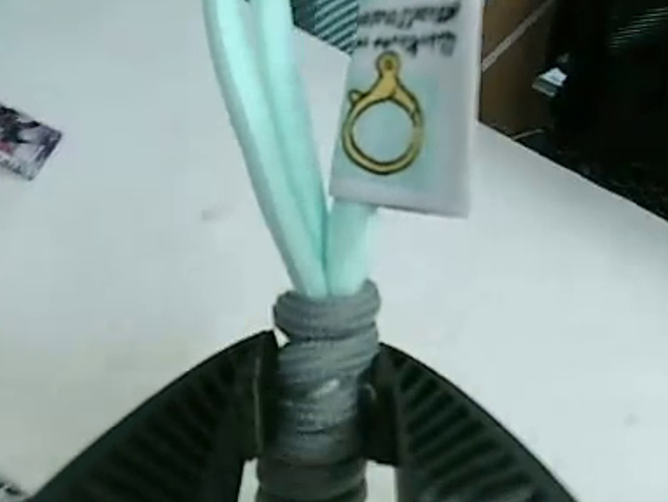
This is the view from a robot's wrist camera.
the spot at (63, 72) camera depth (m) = 0.612
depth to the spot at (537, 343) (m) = 0.470
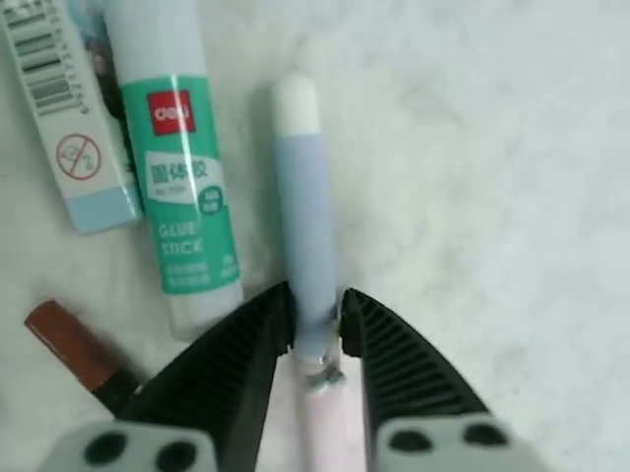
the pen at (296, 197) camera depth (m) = 0.114
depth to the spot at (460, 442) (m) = 0.072
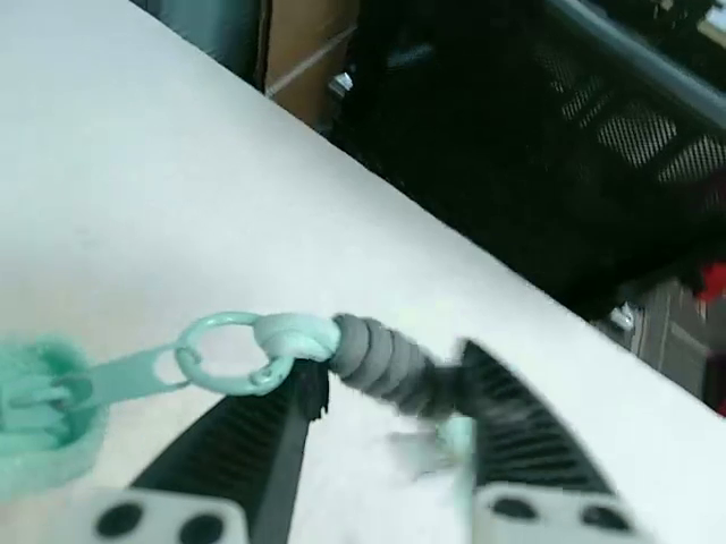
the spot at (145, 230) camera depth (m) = 0.336
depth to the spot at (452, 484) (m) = 0.314
